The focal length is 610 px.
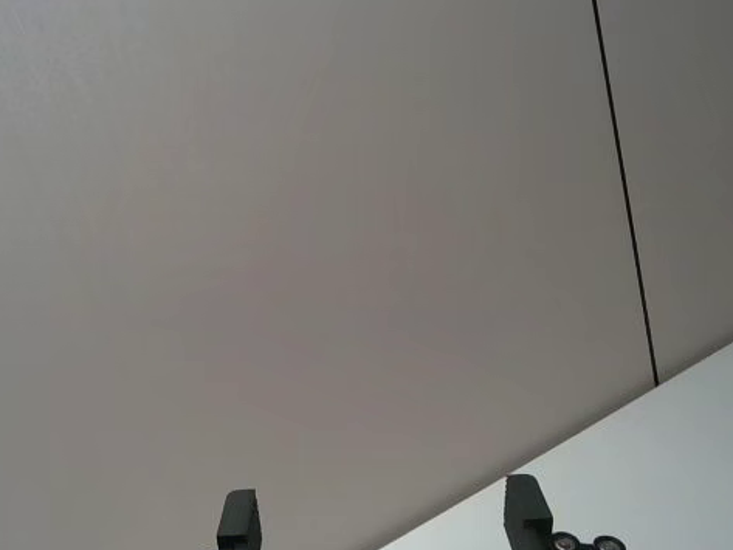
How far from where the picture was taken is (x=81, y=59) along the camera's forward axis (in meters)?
0.326

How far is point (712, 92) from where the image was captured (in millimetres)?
581

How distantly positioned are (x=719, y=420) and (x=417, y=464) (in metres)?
0.212

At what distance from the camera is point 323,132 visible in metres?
0.397

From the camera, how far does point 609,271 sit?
1.772 feet

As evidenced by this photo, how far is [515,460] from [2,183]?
423mm

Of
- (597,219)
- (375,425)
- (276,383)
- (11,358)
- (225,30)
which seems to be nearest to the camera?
(11,358)

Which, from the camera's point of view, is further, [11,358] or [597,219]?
[597,219]

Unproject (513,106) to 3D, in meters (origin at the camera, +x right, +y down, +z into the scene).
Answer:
(0.110, -0.126, 0.469)

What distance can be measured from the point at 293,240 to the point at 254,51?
0.116 m

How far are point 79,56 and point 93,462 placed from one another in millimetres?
229

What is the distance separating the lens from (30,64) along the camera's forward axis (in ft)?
1.033

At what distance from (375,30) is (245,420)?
26.9 centimetres

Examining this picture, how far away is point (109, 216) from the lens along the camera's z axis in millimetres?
340

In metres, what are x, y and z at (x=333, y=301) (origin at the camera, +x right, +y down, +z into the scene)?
(-0.022, 0.018, 0.412)

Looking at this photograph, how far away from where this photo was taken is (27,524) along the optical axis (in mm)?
334

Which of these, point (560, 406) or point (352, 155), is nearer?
point (352, 155)

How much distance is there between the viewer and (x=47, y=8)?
31.6 cm

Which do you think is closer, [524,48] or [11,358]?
[11,358]

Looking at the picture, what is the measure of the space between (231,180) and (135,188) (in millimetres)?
56

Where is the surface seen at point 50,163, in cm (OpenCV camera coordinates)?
(-16.9, -6.0, 32.3)

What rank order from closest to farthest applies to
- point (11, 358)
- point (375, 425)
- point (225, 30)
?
point (11, 358), point (225, 30), point (375, 425)

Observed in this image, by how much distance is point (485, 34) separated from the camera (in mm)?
450
